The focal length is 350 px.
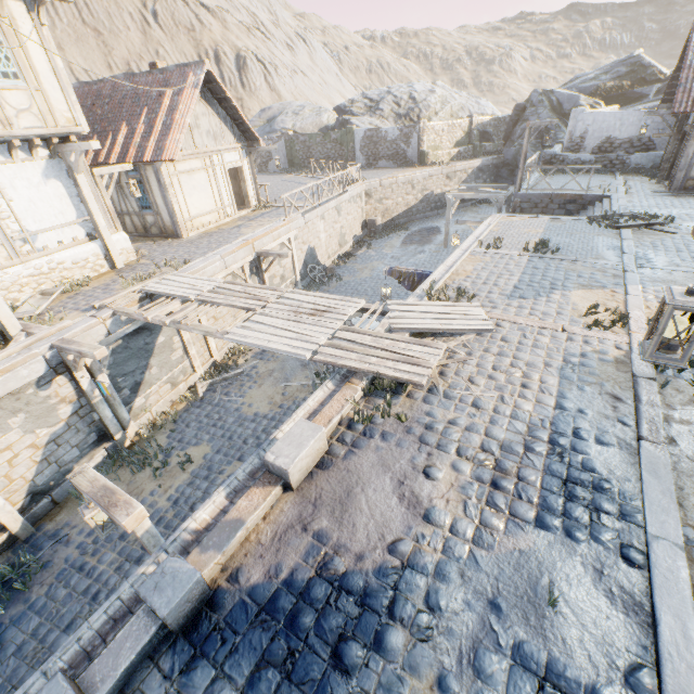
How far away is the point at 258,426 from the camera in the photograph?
383 inches

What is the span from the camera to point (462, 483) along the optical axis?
412cm

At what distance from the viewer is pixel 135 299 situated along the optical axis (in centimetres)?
928

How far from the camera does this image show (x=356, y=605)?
3.16m

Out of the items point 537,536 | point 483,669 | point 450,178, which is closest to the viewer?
point 483,669

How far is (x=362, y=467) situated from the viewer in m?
4.41

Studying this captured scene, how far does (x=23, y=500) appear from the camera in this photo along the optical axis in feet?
24.7

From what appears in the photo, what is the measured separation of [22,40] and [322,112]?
30490 mm

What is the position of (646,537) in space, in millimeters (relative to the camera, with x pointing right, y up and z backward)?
(2957, -1877, -3422)

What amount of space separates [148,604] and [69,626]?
5.16 metres

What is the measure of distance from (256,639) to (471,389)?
13.5ft

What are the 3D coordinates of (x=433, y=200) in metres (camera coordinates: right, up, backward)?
(6.85, 11.67, -27.56)

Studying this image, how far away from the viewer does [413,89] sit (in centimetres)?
3728

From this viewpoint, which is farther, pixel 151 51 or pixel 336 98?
pixel 336 98

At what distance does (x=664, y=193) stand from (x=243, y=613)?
2094 cm

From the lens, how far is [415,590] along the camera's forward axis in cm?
323

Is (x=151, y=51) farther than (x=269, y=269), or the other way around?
(x=151, y=51)

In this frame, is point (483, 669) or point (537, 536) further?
point (537, 536)

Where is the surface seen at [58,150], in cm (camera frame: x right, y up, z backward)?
(-846, 576, -1016)

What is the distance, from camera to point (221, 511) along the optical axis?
13.2 feet

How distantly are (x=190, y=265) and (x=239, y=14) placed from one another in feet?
287

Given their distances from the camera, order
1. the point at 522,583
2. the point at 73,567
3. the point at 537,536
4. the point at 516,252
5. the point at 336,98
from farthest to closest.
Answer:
1. the point at 336,98
2. the point at 516,252
3. the point at 73,567
4. the point at 537,536
5. the point at 522,583

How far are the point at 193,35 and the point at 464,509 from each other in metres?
76.2
